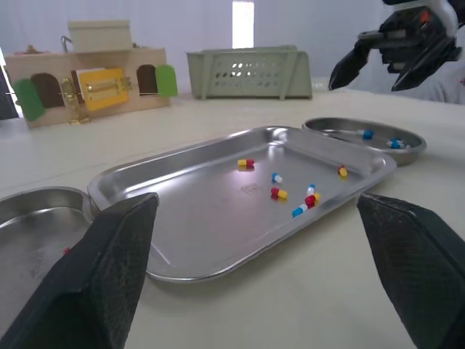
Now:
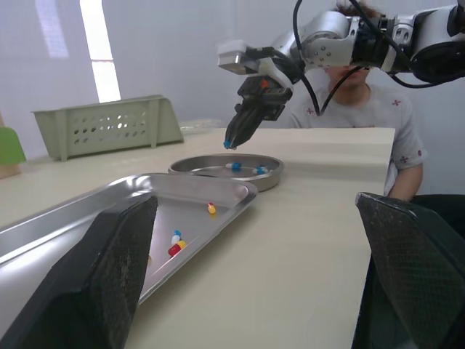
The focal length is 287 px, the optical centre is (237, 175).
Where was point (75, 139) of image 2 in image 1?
[215, 81]
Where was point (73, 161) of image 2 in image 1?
[210, 101]
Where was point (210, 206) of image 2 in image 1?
[342, 169]
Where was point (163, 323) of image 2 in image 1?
[303, 255]
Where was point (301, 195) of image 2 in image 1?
[440, 180]
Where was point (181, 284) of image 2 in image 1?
[316, 230]
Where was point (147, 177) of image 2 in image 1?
[284, 130]
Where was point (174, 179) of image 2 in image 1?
[308, 137]
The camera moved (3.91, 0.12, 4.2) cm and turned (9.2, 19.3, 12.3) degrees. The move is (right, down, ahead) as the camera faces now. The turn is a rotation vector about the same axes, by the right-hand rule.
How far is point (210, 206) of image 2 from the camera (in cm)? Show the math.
Same point in image 1: (342, 169)
Lens distortion: small
Corrected for the turn = (342, 169) rotated by (-9.2, -19.3, -12.3) degrees = (243, 203)
Shift in x = 243 - 210 = 33 px
Pixels from centre = 243 - 237 = 6 px
Depth = (focal length * move right - pixels from centre * move ahead) / shift = (287 * 3.91 - 6 * 4.2) / 33 = (1122.17 - 25.2) / 33 = 1096.97 / 33 = 33.2 cm
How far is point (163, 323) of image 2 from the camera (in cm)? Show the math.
Same point in image 1: (303, 255)
Lens distortion: small
Corrected for the turn = (303, 255) rotated by (-9.2, -19.3, -12.3) degrees = (228, 298)
Shift in x = 228 - 163 = 65 px
Pixels from centre = 228 - 237 = -9 px
Depth = (focal length * move right - pixels from centre * move ahead) / shift = (287 * 3.91 - (-9) * 4.2) / 65 = (1122.17 - (-37.8)) / 65 = 1159.97 / 65 = 17.8 cm
